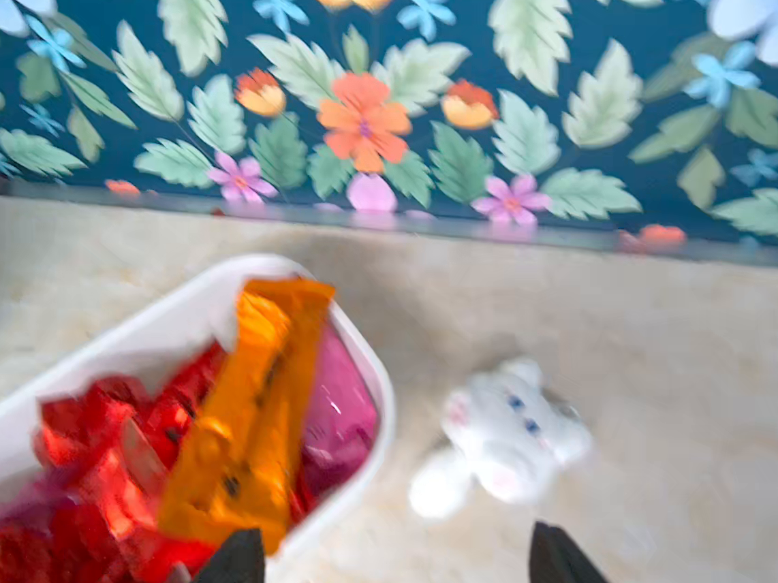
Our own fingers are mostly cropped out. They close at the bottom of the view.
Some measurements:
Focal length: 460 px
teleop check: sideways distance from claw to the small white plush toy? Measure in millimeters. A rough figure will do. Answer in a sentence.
To line the gripper up with the small white plush toy, it needs to move 73mm to the right.
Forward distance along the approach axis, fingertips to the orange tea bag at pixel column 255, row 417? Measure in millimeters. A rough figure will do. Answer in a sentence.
Ignoring sideways offset, the orange tea bag is ahead of the fingertips along the gripper's axis by 115mm.
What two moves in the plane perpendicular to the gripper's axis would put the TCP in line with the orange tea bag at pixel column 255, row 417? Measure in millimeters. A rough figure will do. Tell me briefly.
It's 62mm to the left and 64mm down.
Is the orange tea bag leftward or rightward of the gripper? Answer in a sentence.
The side of the gripper that the orange tea bag is on is the left.
